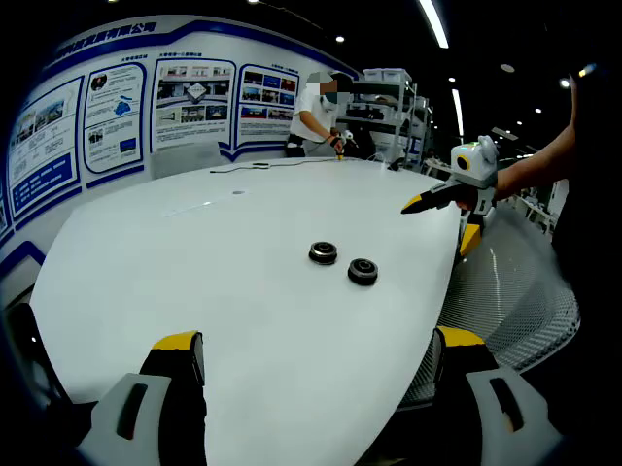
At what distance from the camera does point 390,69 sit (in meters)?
1.800

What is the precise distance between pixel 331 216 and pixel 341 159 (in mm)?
1203

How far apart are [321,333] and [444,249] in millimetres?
344

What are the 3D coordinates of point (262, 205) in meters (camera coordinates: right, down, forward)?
(-0.136, -0.085, 0.518)

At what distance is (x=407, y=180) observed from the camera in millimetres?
1120

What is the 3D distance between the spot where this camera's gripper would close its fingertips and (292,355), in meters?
0.087

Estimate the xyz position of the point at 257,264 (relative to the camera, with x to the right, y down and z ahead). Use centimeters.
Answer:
(-8.8, 4.0, 30.1)

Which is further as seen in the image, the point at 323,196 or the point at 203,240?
the point at 323,196

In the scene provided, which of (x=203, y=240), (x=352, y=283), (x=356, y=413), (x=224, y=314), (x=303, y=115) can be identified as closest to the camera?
(x=356, y=413)

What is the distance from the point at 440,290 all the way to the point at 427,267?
2.45 inches

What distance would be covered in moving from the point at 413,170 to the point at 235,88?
3240 mm

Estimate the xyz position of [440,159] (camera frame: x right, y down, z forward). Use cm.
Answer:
(350.3, -219.8, 468.8)

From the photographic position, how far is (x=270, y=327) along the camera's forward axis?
204mm

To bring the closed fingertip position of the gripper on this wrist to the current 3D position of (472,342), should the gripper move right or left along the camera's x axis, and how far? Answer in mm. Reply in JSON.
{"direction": "right", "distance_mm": 76}

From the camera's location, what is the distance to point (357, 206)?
1.885 ft

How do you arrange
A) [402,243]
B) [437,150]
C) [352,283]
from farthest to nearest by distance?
[437,150] → [402,243] → [352,283]

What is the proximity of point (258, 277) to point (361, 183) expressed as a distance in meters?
0.690

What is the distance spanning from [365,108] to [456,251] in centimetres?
255.7

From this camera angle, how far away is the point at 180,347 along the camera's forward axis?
0.073 m

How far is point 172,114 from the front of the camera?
1396 millimetres

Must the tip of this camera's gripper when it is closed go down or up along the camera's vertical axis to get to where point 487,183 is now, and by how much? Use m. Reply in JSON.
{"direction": "up", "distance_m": 0.143}

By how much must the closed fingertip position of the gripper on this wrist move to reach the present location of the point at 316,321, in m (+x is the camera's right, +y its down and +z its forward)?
(-0.002, 0.035, 0.102)

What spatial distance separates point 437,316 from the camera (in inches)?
8.87

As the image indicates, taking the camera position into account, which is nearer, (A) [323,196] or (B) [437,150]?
(A) [323,196]

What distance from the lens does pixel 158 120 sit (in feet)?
4.330

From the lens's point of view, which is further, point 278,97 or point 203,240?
point 278,97

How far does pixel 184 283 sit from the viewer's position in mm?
240
